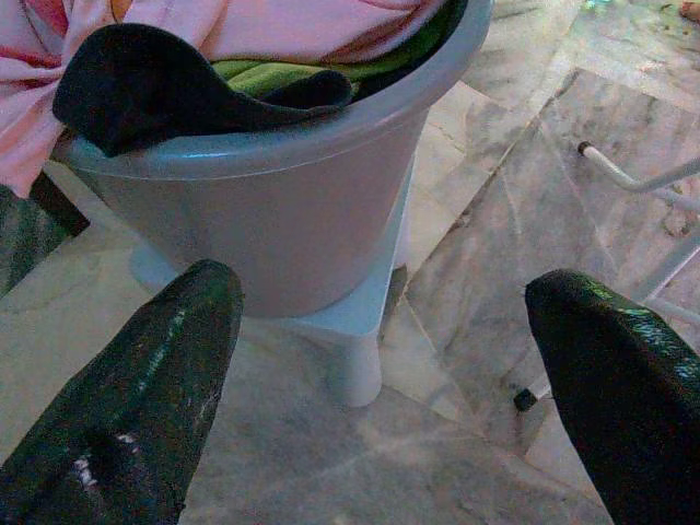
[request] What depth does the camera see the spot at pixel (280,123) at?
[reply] The depth is 17.4 cm.
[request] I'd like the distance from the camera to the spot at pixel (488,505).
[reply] About 62.2 cm.
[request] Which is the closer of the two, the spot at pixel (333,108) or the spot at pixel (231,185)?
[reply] Should be the spot at pixel (333,108).
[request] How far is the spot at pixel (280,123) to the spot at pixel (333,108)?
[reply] Straight line: 2.2 cm.
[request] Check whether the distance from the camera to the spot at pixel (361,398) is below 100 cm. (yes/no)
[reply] yes
